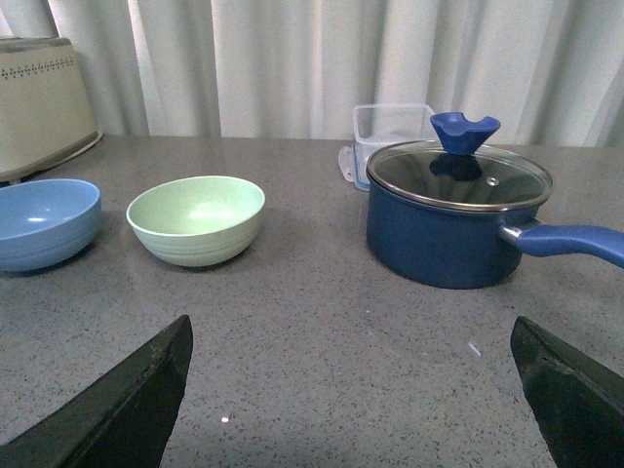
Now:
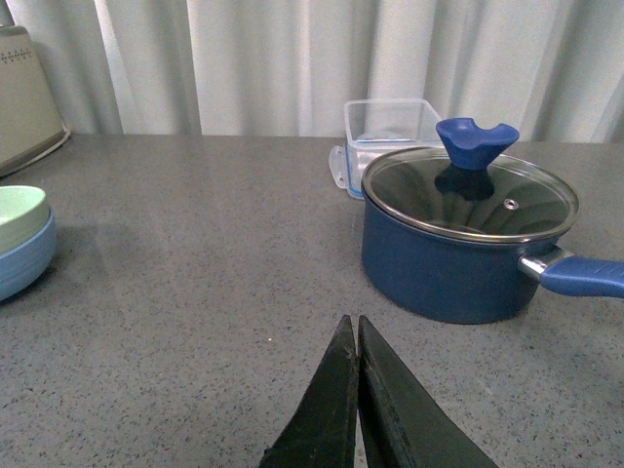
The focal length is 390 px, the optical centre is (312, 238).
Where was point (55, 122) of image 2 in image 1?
[89, 124]
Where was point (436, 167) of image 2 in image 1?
[432, 156]
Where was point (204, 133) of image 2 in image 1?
[223, 135]
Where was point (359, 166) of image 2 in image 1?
[365, 158]
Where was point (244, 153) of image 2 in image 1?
[260, 152]
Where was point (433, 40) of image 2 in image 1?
[435, 51]
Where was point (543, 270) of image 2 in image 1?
[519, 234]
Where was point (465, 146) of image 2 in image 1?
[454, 134]
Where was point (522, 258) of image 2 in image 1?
[502, 226]
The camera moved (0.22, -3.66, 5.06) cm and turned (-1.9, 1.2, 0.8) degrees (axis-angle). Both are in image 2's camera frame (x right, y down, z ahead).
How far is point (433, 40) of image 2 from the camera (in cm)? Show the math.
Same point in image 1: (435, 51)
Lens distortion: small
Corrected for the turn = (435, 51) rotated by (1.9, -1.2, -0.8) degrees = (425, 34)
Shift in x = 425 − 433 = -8 px, too small to triangulate
Depth by eye ≈ 62.4 cm
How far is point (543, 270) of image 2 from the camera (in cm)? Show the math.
Same point in image 1: (519, 234)
Lens distortion: small
Corrected for the turn = (519, 234) rotated by (1.9, -1.2, -0.8) degrees = (509, 218)
Shift in y = 218 − 270 = -52 px
Pixels from centre = 218 − 238 = -20 px
Depth = (focal length × move down − pixels from centre × move ahead) / shift = (390 × (-3.66) − (-20) × 5.06) / (-52) = (-1427.4 − (-101.2)) / (-52) = -1326.2 / (-52) = 25.5 cm
